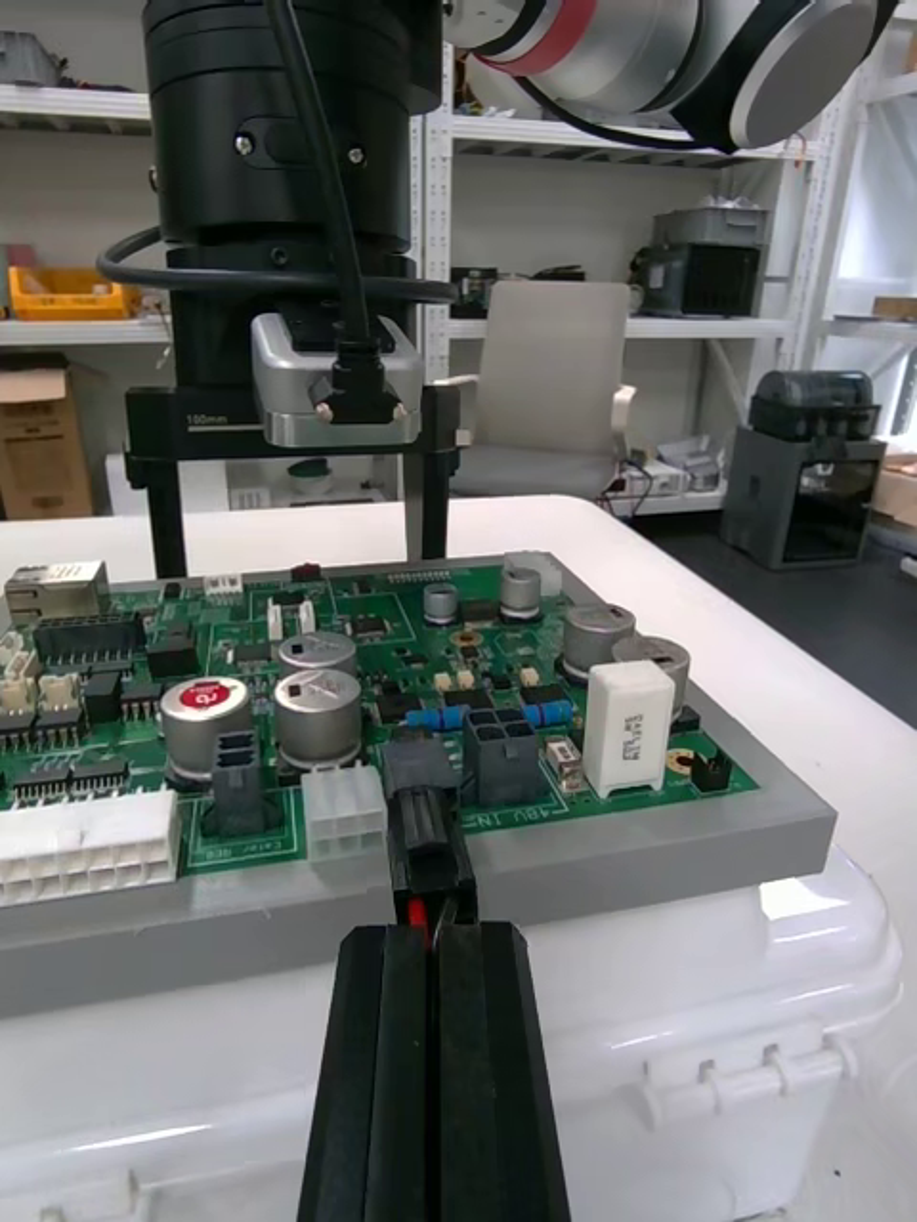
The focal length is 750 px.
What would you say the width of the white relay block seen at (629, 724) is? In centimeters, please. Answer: around 1.6 cm
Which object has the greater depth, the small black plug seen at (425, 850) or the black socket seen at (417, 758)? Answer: the black socket
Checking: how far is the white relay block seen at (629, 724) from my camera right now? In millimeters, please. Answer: around 141 mm
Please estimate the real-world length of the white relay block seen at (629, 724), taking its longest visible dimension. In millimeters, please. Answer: around 25 mm
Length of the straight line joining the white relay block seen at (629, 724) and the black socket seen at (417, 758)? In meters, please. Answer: around 0.040 m
